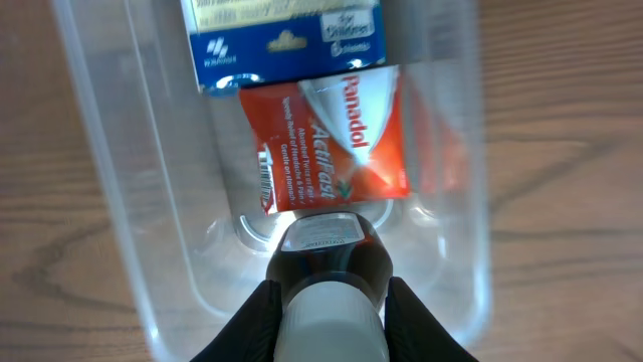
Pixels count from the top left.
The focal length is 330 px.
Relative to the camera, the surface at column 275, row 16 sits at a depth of 17 cm.
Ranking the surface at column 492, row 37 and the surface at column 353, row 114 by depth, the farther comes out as the surface at column 492, row 37.
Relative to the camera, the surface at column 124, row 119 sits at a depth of 21 cm.
